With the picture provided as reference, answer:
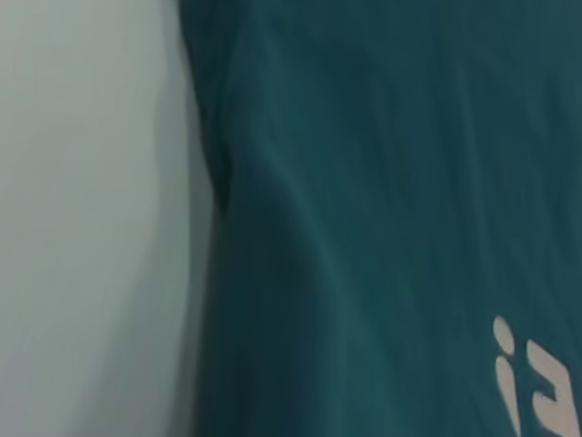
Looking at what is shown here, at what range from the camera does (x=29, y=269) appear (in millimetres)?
207

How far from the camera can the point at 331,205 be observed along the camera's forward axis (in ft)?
0.991

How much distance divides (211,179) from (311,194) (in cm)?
3.3

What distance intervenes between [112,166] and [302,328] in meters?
0.059

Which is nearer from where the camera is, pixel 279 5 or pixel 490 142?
pixel 279 5

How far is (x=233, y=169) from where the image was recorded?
0.900 feet

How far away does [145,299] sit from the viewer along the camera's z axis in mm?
231

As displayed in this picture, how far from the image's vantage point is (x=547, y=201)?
17.54 inches

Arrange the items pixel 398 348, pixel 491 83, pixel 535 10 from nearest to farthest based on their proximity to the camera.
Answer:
1. pixel 398 348
2. pixel 491 83
3. pixel 535 10

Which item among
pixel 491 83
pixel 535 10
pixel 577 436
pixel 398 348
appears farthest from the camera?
pixel 535 10

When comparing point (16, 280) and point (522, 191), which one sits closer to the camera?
point (16, 280)

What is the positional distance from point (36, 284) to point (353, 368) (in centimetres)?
9.8

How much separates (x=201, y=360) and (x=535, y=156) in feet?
0.846

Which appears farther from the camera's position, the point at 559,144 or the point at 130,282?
the point at 559,144

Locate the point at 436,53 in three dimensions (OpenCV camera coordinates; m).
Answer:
(0.056, -0.065, 0.418)

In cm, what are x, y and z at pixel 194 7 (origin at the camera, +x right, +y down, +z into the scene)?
(-2.7, -6.0, 29.4)

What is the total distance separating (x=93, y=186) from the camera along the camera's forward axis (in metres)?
0.233

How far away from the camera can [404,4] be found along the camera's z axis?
1.357ft

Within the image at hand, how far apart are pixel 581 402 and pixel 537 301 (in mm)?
40

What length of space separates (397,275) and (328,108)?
2.25 inches

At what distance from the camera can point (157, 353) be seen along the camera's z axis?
22.7 centimetres

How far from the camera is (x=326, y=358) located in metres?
0.243

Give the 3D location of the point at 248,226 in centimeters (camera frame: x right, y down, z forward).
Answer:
(-1.1, 0.2, 26.4)
